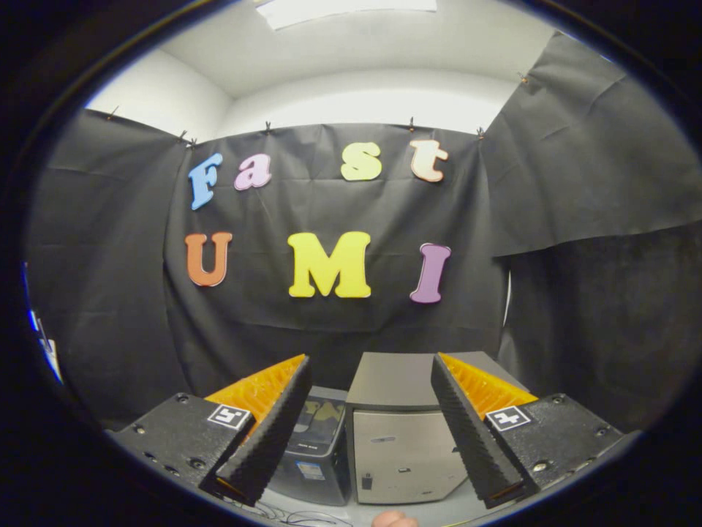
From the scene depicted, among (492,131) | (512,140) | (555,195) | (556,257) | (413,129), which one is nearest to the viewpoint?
(555,195)

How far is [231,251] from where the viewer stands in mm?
1086

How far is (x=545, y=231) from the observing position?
1.786 feet

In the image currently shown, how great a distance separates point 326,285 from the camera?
100.8cm

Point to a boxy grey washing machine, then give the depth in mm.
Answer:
(400, 431), 369 mm

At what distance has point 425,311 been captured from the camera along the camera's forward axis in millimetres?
968

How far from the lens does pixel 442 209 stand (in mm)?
973

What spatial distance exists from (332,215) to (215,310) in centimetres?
83.0

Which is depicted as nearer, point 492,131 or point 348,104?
point 492,131

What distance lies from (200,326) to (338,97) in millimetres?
1727

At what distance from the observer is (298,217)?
1039 mm

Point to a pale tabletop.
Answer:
[349, 516]

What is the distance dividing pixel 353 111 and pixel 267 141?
521 mm

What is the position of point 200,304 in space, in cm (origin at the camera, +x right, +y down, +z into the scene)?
(-84.2, 24.8, 109.1)

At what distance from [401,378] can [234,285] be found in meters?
0.930

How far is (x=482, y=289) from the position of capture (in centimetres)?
89.9

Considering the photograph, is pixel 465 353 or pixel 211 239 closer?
pixel 465 353

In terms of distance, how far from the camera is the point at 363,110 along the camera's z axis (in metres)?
1.058

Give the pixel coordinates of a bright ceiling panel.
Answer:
[349, 9]

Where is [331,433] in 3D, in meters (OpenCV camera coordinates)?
(-0.077, 0.563, 0.506)
